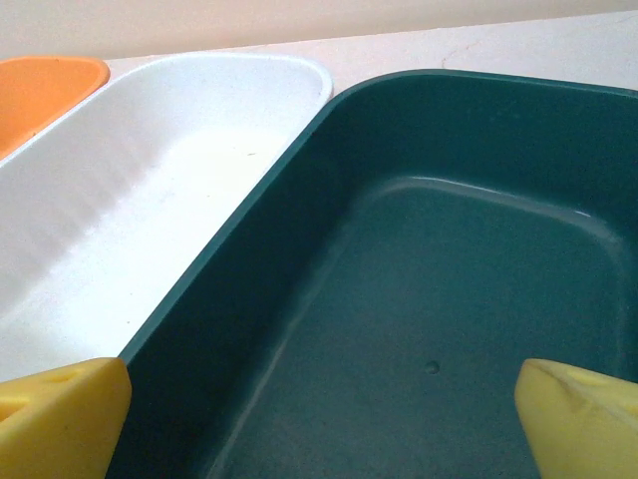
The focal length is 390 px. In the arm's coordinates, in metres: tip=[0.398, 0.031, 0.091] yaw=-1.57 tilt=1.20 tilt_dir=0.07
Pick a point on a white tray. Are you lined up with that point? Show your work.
White tray: at (114, 199)
Where the gripper would land if it went straight down: (351, 454)
Error right in the image ≈ -0.158 m
Error up in the image ≈ 0.162 m
Image right, in the arm's axes = (cos(yaw), sin(yaw)) = (cos(-1.57), sin(-1.57)) = (0.001, -1.000)
Image up, in the arm's axes = (-sin(yaw), cos(yaw)) = (1.000, 0.001)
Move = error right × image right + error up × image up = -0.158 × (0.001, -1.000) + 0.162 × (1.000, 0.001) = (0.162, 0.158) m
Target = tip + move = (0.398, 0.031) + (0.162, 0.158) = (0.560, 0.189) m
Distance to move = √(0.162² + 0.158²) = 0.226 m
Lined up (within 0.02 m)? 0.226 ≥ 0.02, so no
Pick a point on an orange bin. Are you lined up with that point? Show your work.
Orange bin: at (41, 87)
Where the gripper would land if it went straight down: (351, 454)
Error right in the image ≈ -0.252 m
Error up in the image ≈ 0.281 m
Image right, in the arm's axes = (cos(yaw), sin(yaw)) = (cos(-1.57), sin(-1.57)) = (0.001, -1.000)
Image up, in the arm's axes = (-sin(yaw), cos(yaw)) = (1.000, 0.001)
Move = error right × image right + error up × image up = -0.252 × (0.001, -1.000) + 0.281 × (1.000, 0.001) = (0.281, 0.252) m
Target = tip + move = (0.398, 0.031) + (0.281, 0.252) = (0.679, 0.283) m
Distance to move = √(0.281² + 0.252²) = 0.377 m
Lined up (within 0.02 m)? 0.377 ≥ 0.02, so no
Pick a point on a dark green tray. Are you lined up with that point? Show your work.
Dark green tray: at (440, 237)
Where the gripper would land if it went straight down: (351, 454)
Error right in the image ≈ 0.052 m
Error up in the image ≈ 0.102 m
Image right, in the arm's axes = (cos(yaw), sin(yaw)) = (cos(-1.57), sin(-1.57)) = (0.001, -1.000)
Image up, in the arm's axes = (-sin(yaw), cos(yaw)) = (1.000, 0.001)
Move = error right × image right + error up × image up = 0.052 × (0.001, -1.000) + 0.102 × (1.000, 0.001) = (0.102, -0.052) m
Target = tip + move = (0.398, 0.031) + (0.102, -0.052) = (0.500, -0.021) m
Distance to move = √(0.102² + (-0.052)²) = 0.114 m
Lined up (within 0.02 m)? 0.114 ≥ 0.02, so no
